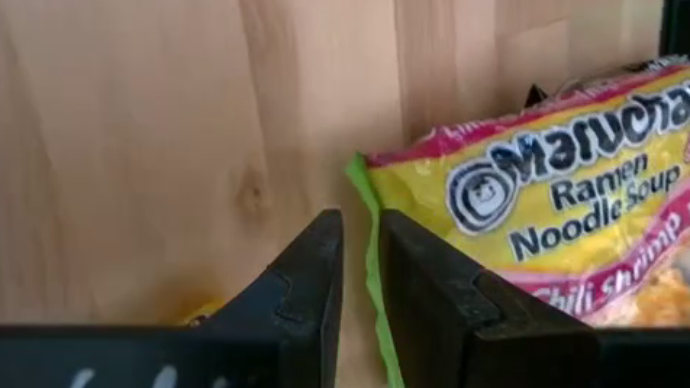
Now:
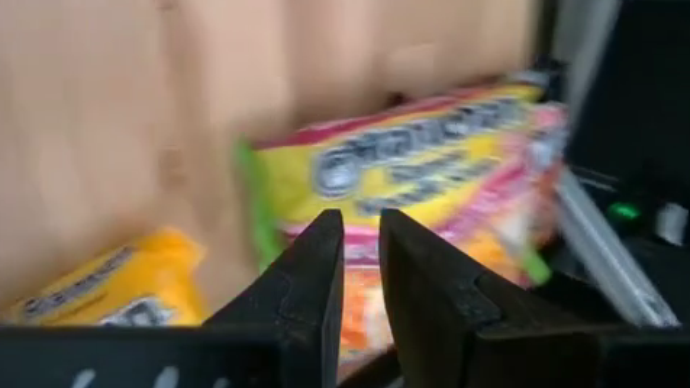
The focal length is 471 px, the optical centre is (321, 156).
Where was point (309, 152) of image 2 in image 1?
[446, 167]
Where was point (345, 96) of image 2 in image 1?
[464, 94]
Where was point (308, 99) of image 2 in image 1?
[420, 99]
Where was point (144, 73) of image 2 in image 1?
[214, 63]
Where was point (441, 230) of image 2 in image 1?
[616, 269]
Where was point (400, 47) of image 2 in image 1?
[525, 29]
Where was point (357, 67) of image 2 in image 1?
[477, 56]
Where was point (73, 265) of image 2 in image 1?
hidden
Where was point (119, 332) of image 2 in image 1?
on the gripper
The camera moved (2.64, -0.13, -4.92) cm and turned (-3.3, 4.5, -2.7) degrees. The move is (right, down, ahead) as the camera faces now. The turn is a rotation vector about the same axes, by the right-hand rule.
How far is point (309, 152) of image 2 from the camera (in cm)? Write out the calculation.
Match in image 1: (446, 167)
Lens distortion: small
Corrected for the turn = (446, 167) rotated by (3.3, -4.5, 2.7) degrees = (407, 145)
Parallax in x = 407 − 309 = 98 px
Pixels from centre = 407 − 321 = 86 px
Depth = (focal length × move right − pixels from centre × move ahead) ÷ parallax = (471 × 2.64 − 86 × (-4.92)) ÷ 98 = (1243.44 − (-423.12)) ÷ 98 = 1666.56 ÷ 98 = 17.0 cm
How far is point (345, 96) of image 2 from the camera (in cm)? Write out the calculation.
Match in image 1: (464, 94)
Lens distortion: small
Corrected for the turn = (464, 94) rotated by (3.3, -4.5, 2.7) degrees = (429, 74)
Parallax in x = 429 − 345 = 84 px
Pixels from centre = 429 − 321 = 108 px
Depth = (focal length × move right − pixels from centre × move ahead) ÷ parallax = (471 × 2.64 − 108 × (-4.92)) ÷ 84 = (1243.44 − (-531.36)) ÷ 84 = 1774.8 ÷ 84 = 21.1 cm
